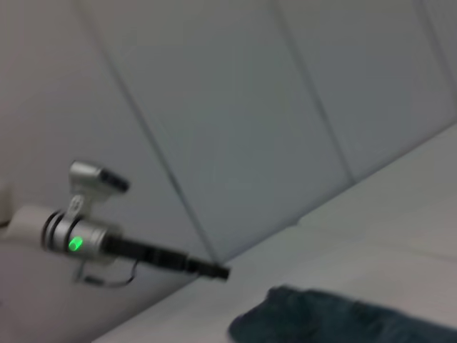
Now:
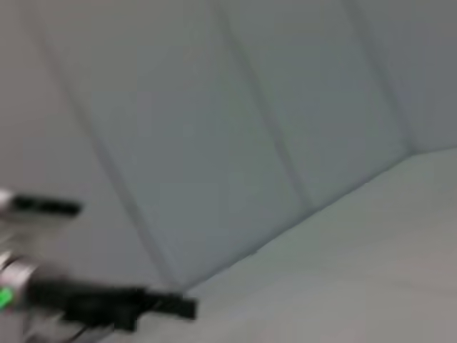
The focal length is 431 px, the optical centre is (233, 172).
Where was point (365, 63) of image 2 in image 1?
[403, 26]
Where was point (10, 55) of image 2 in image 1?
[45, 39]
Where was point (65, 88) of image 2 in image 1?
[99, 70]
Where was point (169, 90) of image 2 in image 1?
[200, 66]
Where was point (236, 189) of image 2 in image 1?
[270, 163]
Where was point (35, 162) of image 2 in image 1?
[75, 143]
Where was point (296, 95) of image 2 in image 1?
[330, 64]
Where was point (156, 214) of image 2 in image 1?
[192, 189]
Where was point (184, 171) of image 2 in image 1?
[218, 147]
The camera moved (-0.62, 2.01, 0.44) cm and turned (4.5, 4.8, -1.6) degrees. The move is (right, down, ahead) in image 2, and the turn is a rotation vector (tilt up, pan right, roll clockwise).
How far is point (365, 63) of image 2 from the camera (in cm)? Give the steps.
Same point in image 1: (403, 26)
Lens distortion: small
With the camera's turn undone = (403, 26) rotated by (-4.5, -4.8, 1.6) degrees = (363, 70)
Shift in y = 70 − 63 = 7 px, too small to triangulate
Estimated depth ≈ 114.2 cm
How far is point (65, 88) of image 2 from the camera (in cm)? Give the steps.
Same point in image 1: (99, 70)
Lens distortion: small
With the camera's turn undone = (99, 70) rotated by (-4.5, -4.8, 1.6) degrees = (63, 98)
Shift in y = 98 − 88 = 10 px
Pixels from centre = 98 − 172 = -74 px
Depth = (focal length × move down − pixels from centre × move ahead) ÷ shift = (431 × 2.01 − (-74) × 0.44) ÷ 10 = (866.31 − (-32.56)) ÷ 10 = 898.87 ÷ 10 = 89.9 cm
